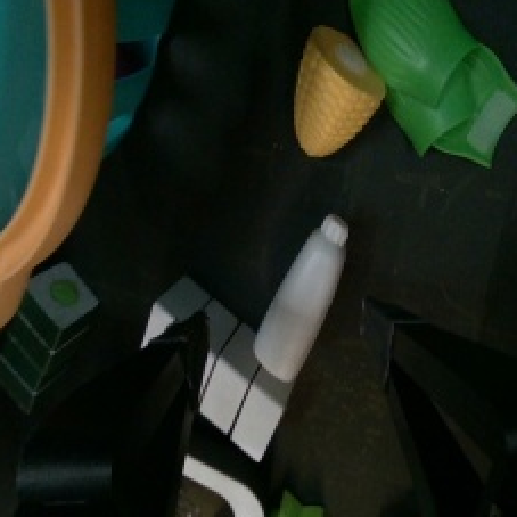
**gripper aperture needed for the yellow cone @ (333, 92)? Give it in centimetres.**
3.8 cm

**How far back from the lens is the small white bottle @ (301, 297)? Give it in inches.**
6.9 in

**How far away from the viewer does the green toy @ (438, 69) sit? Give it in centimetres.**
14.9 cm

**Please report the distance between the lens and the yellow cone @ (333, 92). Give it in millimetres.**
150 mm

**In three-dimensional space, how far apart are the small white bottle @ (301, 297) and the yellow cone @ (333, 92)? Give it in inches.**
2.8 in

